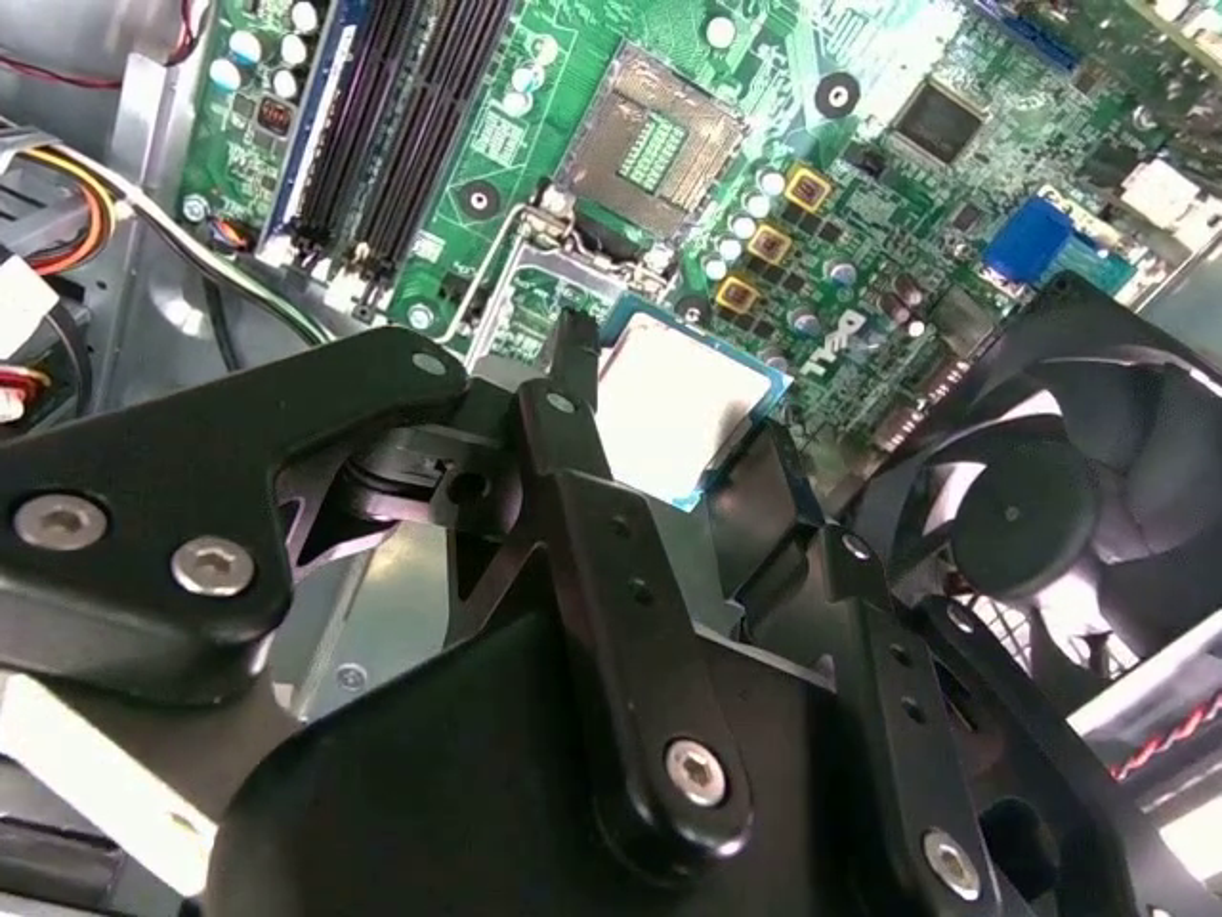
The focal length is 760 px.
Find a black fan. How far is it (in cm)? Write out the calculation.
Location: (1062, 476)
Opposite edges: (996, 597), (1207, 366)
Span in pixels = sqrt((1207 - 996)^2 + (597 - 366)^2) = 313 px
Actual span: about 6.1 cm
Depth = focal length * actual span / span in pixels = 760 * 6.1 / 313 = 14.8 cm
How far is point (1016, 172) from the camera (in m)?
0.218
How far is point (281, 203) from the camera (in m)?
0.198
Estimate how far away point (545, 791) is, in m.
0.064
